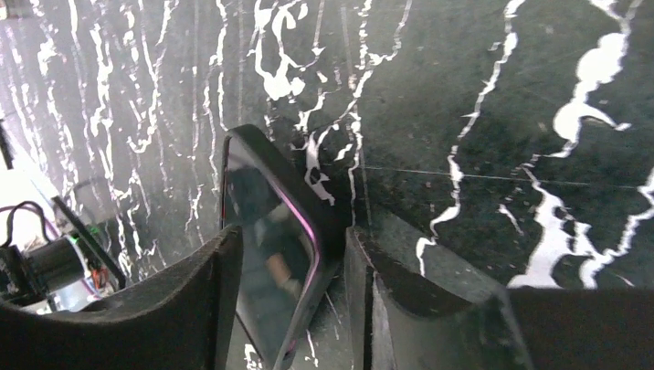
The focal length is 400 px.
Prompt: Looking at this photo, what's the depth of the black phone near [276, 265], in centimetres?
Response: 18.1 cm

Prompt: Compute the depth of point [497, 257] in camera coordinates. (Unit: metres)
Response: 0.140 m

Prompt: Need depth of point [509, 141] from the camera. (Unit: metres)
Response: 0.124 m

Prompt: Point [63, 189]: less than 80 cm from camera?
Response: yes

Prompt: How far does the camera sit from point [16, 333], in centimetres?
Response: 3.8 cm

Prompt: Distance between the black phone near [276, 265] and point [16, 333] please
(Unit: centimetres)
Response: 14.5 cm

